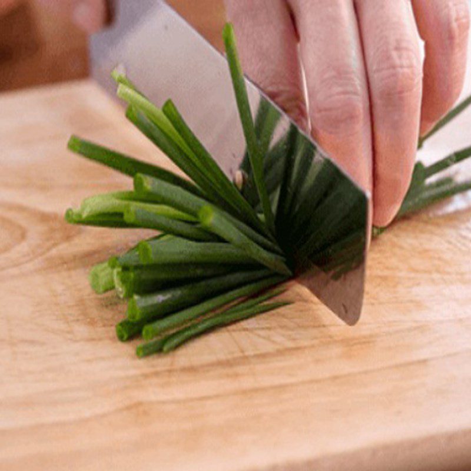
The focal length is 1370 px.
Is the scallion stalk near (x=188, y=295) less than 20 cm out from the lens?
No.
Range to the chopped green onion piece near (x=247, y=123) in cm? Digits only.
35.3
What's the depth to the point at (x=466, y=189) in cm? Digits only.
40.4
Find the distance between the point at (x=466, y=189) and the scallion stalk near (x=188, y=295). (Unit: cm) Digits only.
9.8
Distance of the point at (x=295, y=218) from the lens in cm? Digits only.
36.4
